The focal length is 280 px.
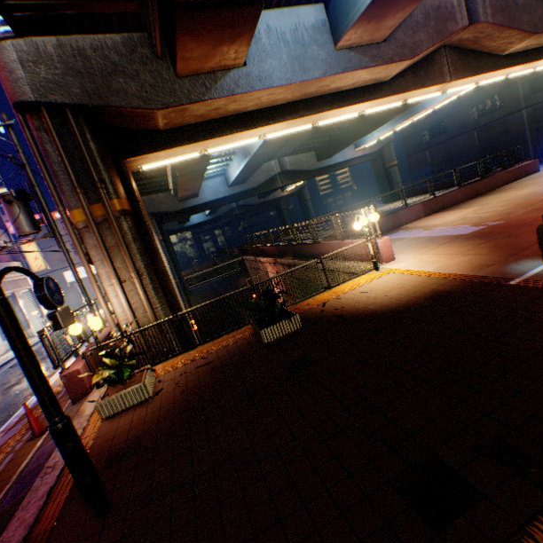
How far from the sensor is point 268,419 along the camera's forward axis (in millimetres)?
4487

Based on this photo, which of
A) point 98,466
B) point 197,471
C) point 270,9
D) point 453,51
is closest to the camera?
point 197,471

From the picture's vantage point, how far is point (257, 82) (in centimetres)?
878

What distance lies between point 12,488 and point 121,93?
913 cm

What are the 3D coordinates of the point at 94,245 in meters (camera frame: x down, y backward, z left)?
(-0.77, -8.27, 5.21)

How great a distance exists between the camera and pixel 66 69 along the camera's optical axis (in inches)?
285

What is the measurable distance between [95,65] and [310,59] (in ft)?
21.1

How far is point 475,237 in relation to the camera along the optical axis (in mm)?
10312

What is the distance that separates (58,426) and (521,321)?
22.9 ft

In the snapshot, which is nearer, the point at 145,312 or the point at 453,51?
the point at 145,312

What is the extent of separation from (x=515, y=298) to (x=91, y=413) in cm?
933

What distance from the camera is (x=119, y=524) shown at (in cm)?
351

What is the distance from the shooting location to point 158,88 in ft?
26.0

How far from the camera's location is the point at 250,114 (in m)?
10.2

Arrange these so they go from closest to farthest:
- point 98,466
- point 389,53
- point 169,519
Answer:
1. point 169,519
2. point 98,466
3. point 389,53

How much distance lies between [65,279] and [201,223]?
2589 cm

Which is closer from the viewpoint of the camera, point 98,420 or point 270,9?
point 98,420

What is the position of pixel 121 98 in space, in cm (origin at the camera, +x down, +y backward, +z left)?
(-473, -767, 410)

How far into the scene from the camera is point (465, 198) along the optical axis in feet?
62.0

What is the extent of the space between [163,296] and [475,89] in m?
45.5

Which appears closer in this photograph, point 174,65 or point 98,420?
point 98,420

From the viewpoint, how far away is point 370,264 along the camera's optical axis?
10552 mm

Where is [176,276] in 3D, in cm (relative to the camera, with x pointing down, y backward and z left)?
(51, -2995, 1012)
